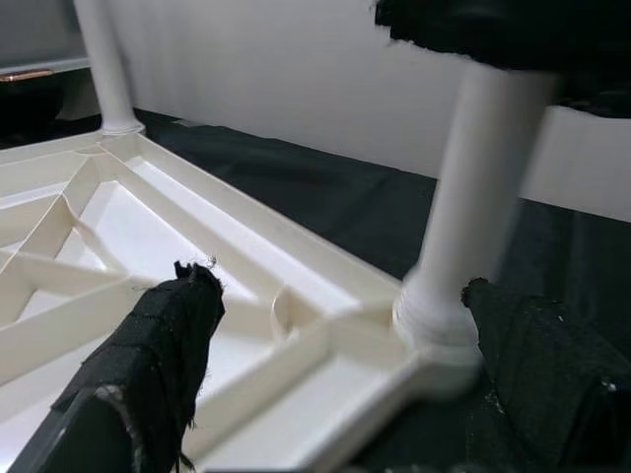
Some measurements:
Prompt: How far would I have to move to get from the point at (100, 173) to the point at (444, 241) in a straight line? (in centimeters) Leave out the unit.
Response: 38.8

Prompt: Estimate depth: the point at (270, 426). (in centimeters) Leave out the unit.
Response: 18.7

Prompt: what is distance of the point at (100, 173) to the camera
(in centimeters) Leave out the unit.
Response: 43.7

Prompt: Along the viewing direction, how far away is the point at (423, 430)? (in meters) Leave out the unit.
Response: 0.194

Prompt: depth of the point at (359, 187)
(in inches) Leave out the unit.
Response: 18.1

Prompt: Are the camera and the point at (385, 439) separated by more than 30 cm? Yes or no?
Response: no

